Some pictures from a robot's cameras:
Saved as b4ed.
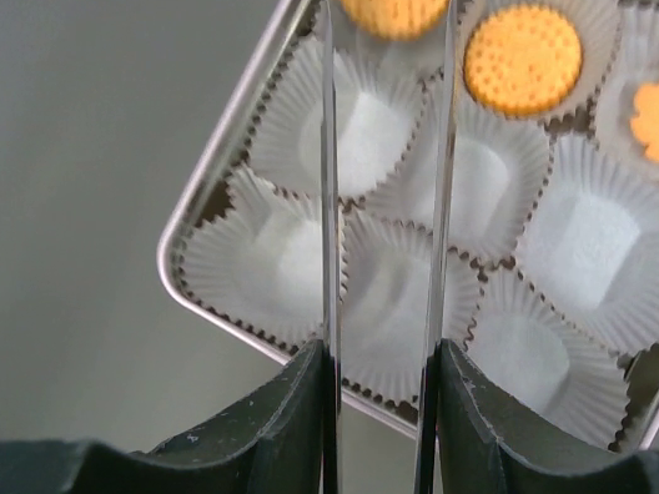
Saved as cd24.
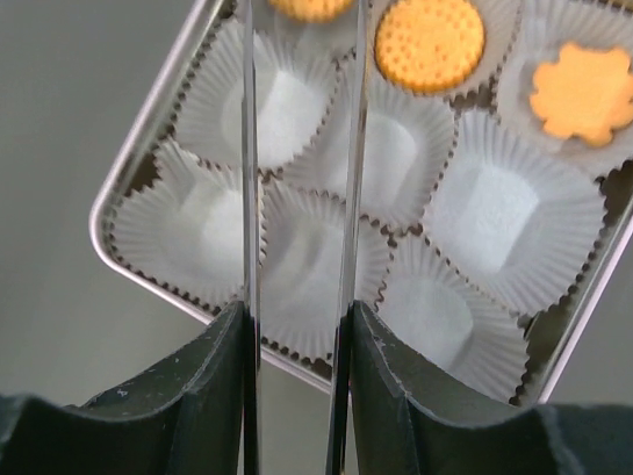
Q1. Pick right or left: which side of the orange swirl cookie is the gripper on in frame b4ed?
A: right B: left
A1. B

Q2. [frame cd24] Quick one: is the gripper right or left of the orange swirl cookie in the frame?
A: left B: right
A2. A

